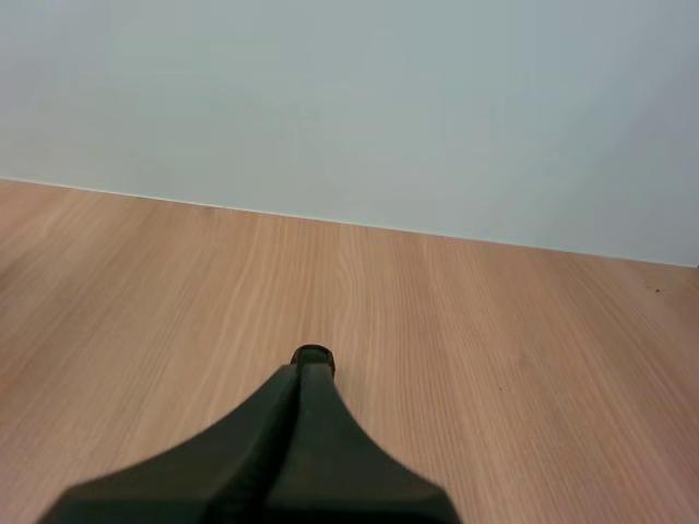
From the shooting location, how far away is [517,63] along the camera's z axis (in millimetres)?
344

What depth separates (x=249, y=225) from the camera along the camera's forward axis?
15.93 inches

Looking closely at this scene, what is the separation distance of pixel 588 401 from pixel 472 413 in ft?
0.29

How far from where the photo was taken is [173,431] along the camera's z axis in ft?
0.75

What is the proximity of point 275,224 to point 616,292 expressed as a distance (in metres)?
0.34

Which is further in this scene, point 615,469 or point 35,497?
point 615,469

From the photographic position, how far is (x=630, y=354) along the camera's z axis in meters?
0.33

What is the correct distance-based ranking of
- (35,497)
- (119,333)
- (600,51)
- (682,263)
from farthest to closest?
(682,263) → (600,51) → (119,333) → (35,497)

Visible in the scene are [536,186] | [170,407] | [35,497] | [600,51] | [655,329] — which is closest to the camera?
[35,497]

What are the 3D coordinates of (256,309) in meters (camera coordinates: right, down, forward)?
(-0.071, 0.032, 0.313)

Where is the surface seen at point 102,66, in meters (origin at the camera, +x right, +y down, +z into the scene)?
(-0.206, -0.165, 0.344)

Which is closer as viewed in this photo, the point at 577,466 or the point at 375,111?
the point at 577,466

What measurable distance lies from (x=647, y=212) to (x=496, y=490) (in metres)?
0.35

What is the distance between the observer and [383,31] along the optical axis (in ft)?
1.08

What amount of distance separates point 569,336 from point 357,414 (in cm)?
19.6

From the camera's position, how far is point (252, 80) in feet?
1.15

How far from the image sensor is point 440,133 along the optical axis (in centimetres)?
37.9

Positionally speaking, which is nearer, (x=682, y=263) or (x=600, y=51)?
(x=600, y=51)

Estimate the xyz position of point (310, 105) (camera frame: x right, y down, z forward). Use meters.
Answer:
(-0.036, -0.139, 0.364)

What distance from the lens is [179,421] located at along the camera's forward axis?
0.765ft

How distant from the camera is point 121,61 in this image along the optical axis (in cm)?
34.2

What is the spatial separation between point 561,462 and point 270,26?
0.36m

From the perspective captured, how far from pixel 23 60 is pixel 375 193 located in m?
0.31
